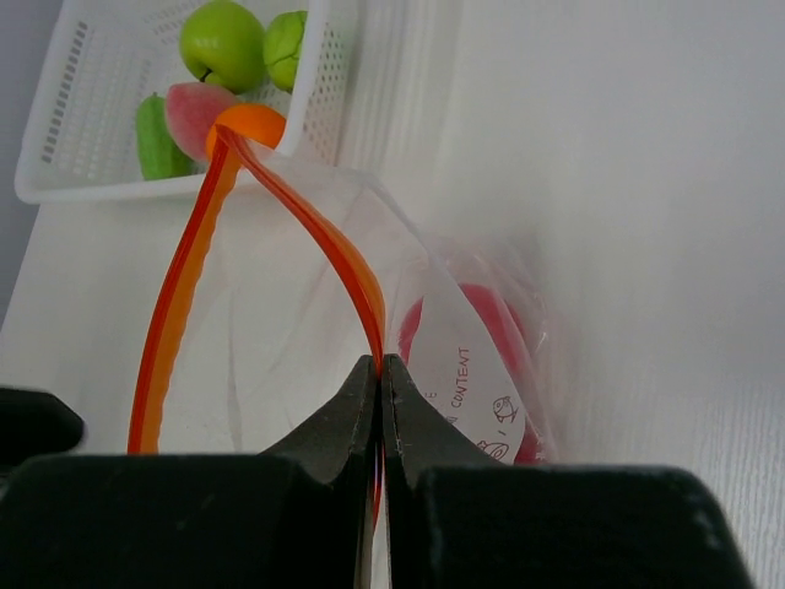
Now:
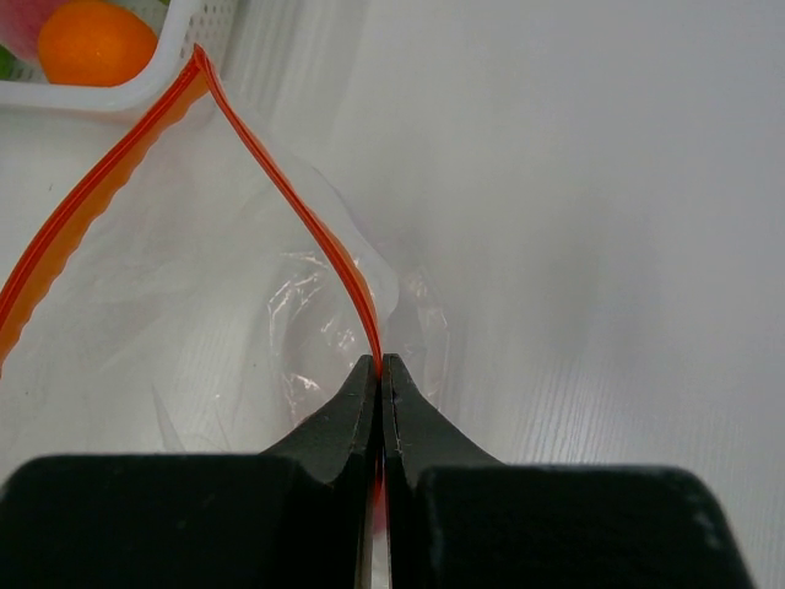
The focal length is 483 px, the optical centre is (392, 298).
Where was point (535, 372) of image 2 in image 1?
[660, 368]
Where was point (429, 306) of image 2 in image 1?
[541, 313]
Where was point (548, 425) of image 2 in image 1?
[683, 422]
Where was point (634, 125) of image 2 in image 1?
[741, 101]
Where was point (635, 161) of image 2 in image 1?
[748, 137]
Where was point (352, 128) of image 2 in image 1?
[452, 162]
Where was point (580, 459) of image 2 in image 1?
[726, 458]
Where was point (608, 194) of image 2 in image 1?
[720, 176]
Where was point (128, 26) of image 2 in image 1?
[265, 117]
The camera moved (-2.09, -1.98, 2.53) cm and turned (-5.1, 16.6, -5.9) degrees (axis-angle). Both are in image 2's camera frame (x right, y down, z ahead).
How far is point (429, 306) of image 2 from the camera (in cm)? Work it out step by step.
In image 1: (541, 313)
Lens distortion: small
With the camera's turn undone = (541, 313) rotated by (5.1, -16.6, 5.9) degrees = (397, 278)
Parallax in x = 397 - 429 = -32 px
Pixels from centre = 397 - 392 = 5 px
Depth = (focal length × move right - pixels from centre × move ahead) / parallax = (483 × (-2.09) - 5 × 2.53) / (-32) = (-1009.47 - 12.65) / (-32) = -1022.12 / (-32) = 31.9 cm
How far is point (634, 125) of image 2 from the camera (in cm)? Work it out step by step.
In image 1: (741, 101)
Lens distortion: small
With the camera's turn undone = (741, 101) rotated by (5.1, -16.6, 5.9) degrees = (586, 110)
Parallax in x = 586 - 634 = -48 px
Pixels from centre = 586 - 392 = 194 px
Depth = (focal length × move right - pixels from centre × move ahead) / parallax = (483 × (-2.09) - 194 × 2.53) / (-48) = (-1009.47 - 490.82) / (-48) = -1500.29 / (-48) = 31.3 cm
